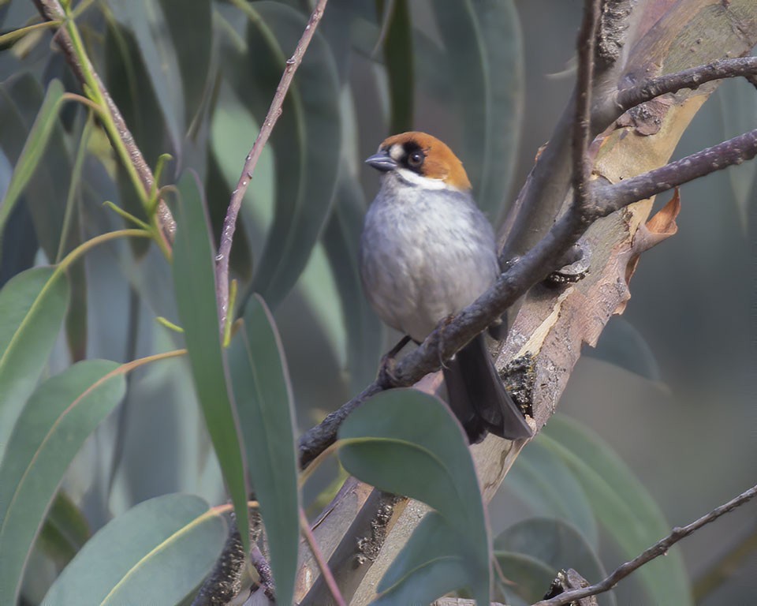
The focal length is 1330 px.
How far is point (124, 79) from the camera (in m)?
0.775
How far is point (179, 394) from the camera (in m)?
0.878
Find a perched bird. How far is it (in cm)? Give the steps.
Pixel: (436, 270)
Edge pixels: (396, 135), (486, 433)
Span in pixels = sqrt((486 - 396)^2 + (433 - 135)^2) = 311 px
Actual span: about 16.3 cm
Distance = focal length * actual span / span in pixels = 1330 * 16.3 / 311 = 69.7 cm
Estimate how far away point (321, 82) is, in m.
0.765
